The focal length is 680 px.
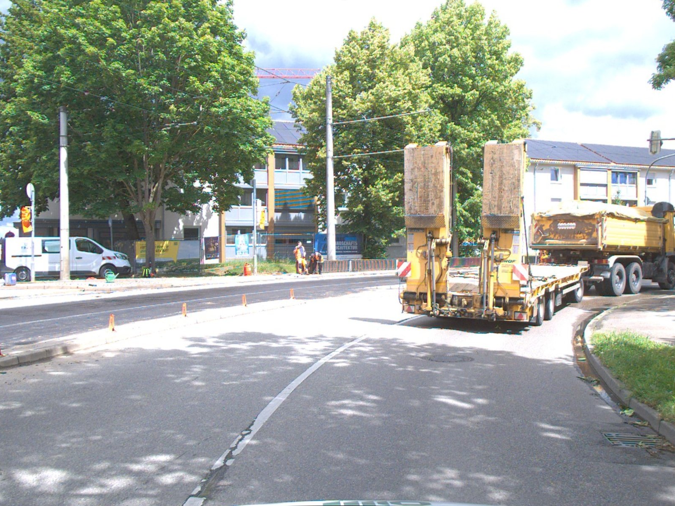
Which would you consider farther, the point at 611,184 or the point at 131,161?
the point at 611,184

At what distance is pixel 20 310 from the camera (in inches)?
619

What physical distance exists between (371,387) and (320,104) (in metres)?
33.7

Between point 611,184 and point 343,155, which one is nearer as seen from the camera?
point 343,155

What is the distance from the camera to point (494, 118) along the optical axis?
44.8 meters

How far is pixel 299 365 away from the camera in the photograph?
8974 millimetres

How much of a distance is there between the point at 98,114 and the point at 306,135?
47.8ft

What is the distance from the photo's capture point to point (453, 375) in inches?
336

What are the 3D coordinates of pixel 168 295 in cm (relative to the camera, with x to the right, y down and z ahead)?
(-517, 123, 2083)

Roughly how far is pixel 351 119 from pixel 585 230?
19592 mm

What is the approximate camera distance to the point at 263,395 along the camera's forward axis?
714 cm

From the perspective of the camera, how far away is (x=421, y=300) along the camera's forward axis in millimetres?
13272

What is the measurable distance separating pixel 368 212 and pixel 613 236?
73.6 ft

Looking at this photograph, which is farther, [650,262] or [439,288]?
[650,262]

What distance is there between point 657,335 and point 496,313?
2684mm

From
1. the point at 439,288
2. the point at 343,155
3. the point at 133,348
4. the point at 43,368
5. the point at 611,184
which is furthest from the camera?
the point at 611,184

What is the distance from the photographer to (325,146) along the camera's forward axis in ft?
130

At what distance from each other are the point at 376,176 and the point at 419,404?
35084 millimetres

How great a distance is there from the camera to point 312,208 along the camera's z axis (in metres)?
50.9

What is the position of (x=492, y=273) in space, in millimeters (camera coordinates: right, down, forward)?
(2831, 365, 12470)

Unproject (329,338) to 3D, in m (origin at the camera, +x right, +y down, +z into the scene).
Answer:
(-0.13, 1.40, 11.67)

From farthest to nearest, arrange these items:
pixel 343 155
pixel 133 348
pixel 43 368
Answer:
pixel 343 155, pixel 133 348, pixel 43 368

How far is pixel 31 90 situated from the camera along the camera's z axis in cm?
2839
